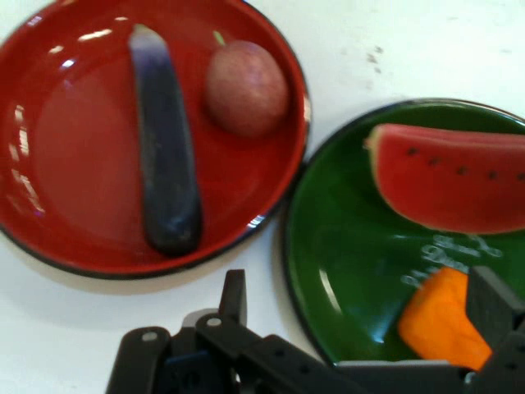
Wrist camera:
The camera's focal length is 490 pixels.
The way the speckled reddish round fruit at pixel (247, 88) must go, vertically in the frame, to land at the orange block at pixel (435, 326) is down.
Vertical direction of the green plate at pixel (358, 260) from the speckled reddish round fruit at pixel (247, 88) in the frame: down
If the red plate at pixel (70, 176) were picked up and set down at the orange block at pixel (435, 326), it would have traveled across the image to the right.
from the camera's view, the watermelon slice is, relative to the speckled reddish round fruit at pixel (247, 88), on the right.
Along the image's vertical axis, the watermelon slice is displaced from the green plate at pixel (358, 260) in this direction: up.
